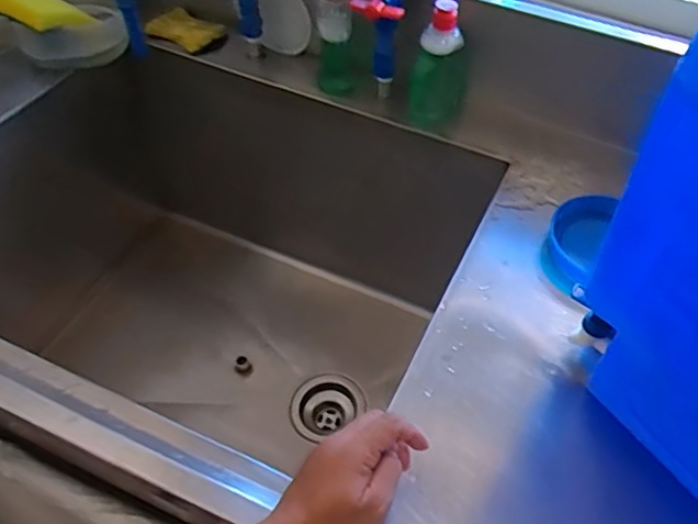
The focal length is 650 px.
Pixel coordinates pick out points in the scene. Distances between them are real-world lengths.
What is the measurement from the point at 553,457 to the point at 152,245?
787mm

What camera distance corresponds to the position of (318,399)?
1039 mm

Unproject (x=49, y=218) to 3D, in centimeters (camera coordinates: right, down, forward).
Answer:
(-43.1, -6.5, 98.2)

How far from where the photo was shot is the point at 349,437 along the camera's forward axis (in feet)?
1.625

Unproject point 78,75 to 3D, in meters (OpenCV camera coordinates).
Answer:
(-0.360, -0.251, 0.895)

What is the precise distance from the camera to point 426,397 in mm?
601

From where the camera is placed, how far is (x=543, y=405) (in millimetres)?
604

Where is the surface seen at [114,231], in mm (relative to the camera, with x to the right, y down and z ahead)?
(-379, -51, 1095)

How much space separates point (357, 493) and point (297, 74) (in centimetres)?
66.2

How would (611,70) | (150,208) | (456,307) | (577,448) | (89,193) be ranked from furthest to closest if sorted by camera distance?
(150,208) → (89,193) → (611,70) → (456,307) → (577,448)

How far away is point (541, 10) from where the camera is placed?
2.341ft

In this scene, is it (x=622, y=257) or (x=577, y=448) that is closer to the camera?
(x=622, y=257)

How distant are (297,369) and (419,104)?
0.474 metres

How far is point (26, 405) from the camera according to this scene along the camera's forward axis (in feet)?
1.892

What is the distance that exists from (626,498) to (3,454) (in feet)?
2.669

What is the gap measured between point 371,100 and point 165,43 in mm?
323

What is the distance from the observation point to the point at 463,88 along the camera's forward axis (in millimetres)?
827

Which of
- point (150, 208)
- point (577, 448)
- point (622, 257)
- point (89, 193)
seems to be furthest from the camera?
point (150, 208)

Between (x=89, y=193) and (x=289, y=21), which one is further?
(x=89, y=193)

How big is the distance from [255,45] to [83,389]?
0.519m

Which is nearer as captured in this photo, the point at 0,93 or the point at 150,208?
the point at 0,93

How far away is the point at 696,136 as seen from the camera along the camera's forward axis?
356mm

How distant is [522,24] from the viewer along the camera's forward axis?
2.458 ft
